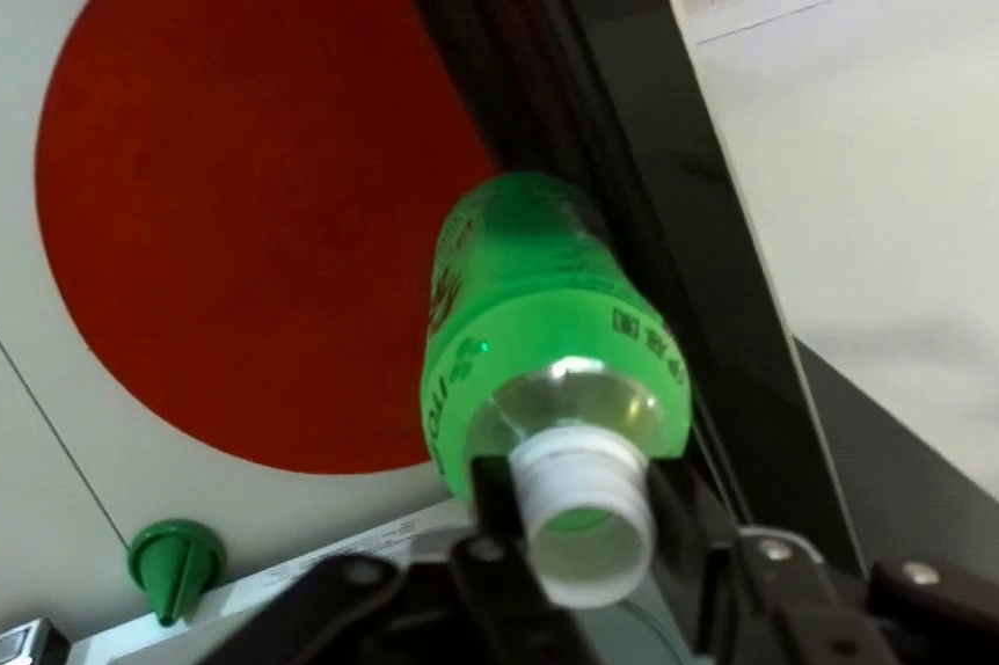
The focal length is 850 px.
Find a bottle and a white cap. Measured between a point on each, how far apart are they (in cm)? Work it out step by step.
Bottle: pixel (554, 389), depth ≈ 18.1 cm
White cap: pixel (575, 465), depth ≈ 16.3 cm
Offset in the image plane ≈ 1.5 cm
Depth offset = 18.1 − 16.3 = 1.8 cm
Distance = √(offset in the image plane² + depth offset²) = √(1.5² + 1.8²) = 2.3 cm
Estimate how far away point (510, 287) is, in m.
0.195
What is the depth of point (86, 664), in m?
0.604
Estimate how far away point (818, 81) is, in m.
0.534
